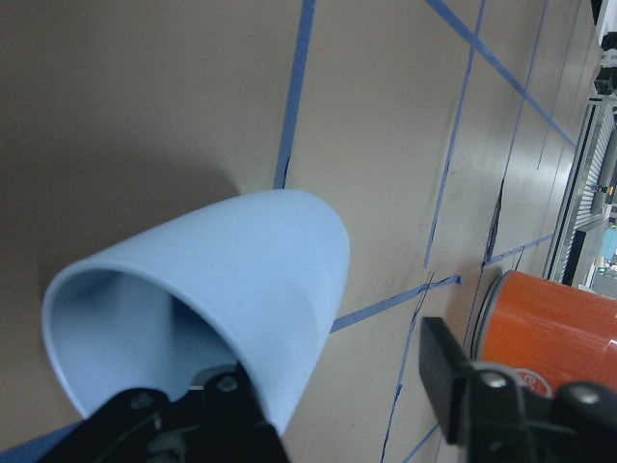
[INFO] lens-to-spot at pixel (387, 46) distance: 0.299 meters
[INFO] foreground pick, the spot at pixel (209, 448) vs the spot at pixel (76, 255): the spot at pixel (209, 448)
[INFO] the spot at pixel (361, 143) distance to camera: 0.298 meters
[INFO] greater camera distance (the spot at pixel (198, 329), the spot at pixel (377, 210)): the spot at pixel (377, 210)
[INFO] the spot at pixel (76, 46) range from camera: 0.144 meters
